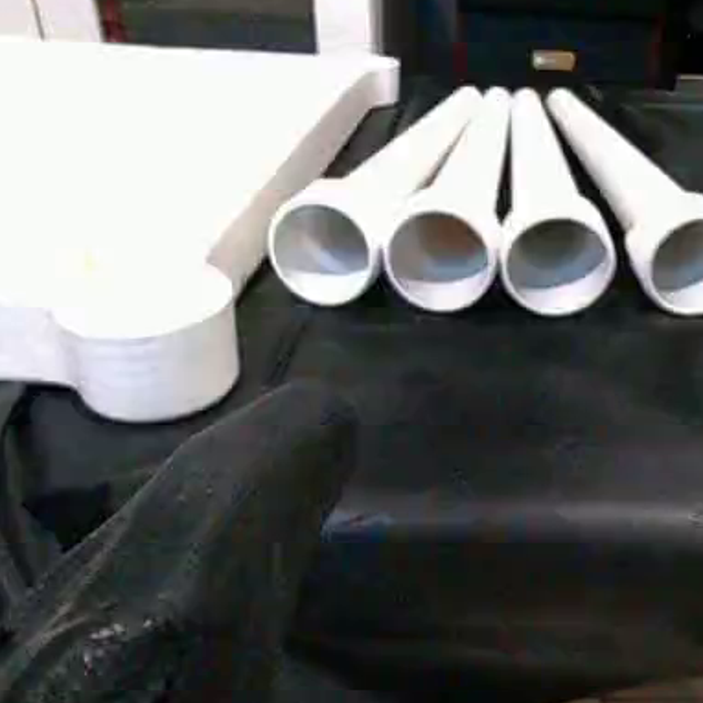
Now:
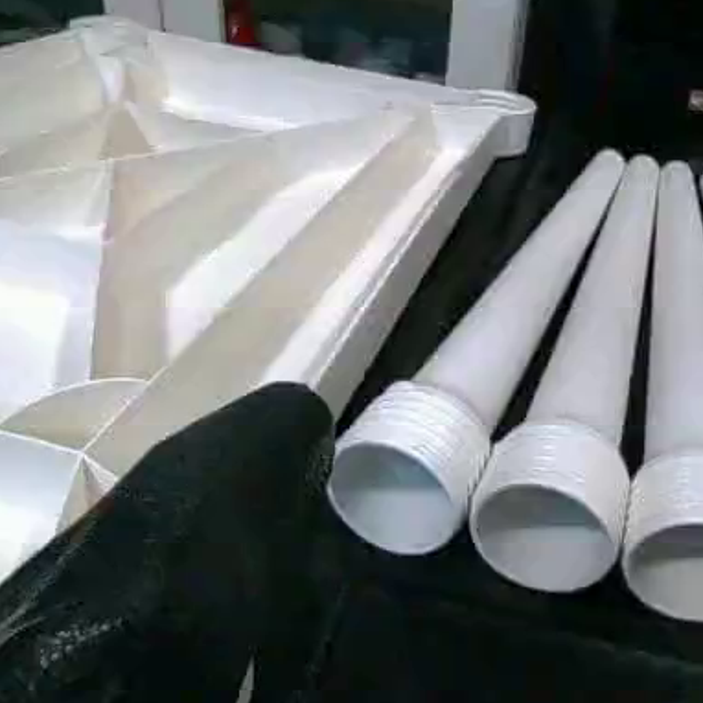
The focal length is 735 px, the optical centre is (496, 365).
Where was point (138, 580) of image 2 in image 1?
on the gripper
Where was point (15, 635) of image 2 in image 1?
on the gripper
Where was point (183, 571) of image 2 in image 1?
on the gripper
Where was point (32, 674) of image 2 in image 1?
on the gripper
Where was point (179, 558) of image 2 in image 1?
on the gripper
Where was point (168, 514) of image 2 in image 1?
on the gripper
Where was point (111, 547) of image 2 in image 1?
on the gripper
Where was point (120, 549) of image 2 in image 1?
on the gripper
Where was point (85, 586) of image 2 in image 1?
on the gripper
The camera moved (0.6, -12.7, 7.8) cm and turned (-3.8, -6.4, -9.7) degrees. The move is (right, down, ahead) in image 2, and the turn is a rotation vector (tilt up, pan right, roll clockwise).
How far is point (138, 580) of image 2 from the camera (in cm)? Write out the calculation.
Match in image 1: it moves with the camera, so can't triangulate
Depth ≈ 6.0 cm
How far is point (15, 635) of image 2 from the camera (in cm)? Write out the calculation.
Match in image 1: it moves with the camera, so can't triangulate
Depth ≈ 5.4 cm
